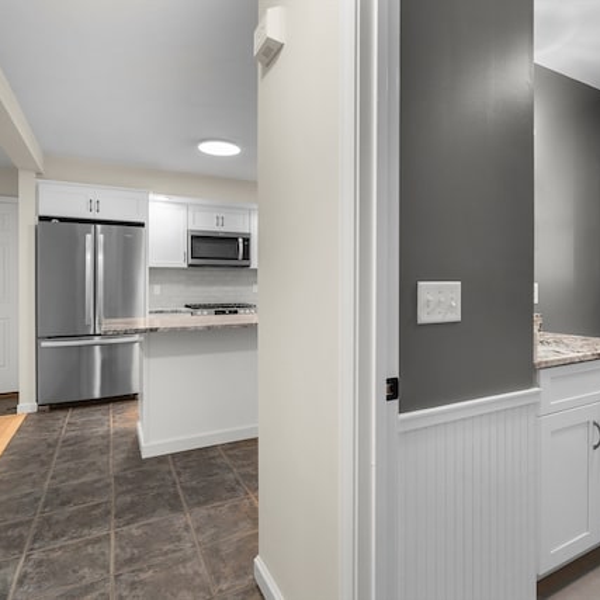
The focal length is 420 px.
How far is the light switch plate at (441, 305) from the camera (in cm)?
121.3
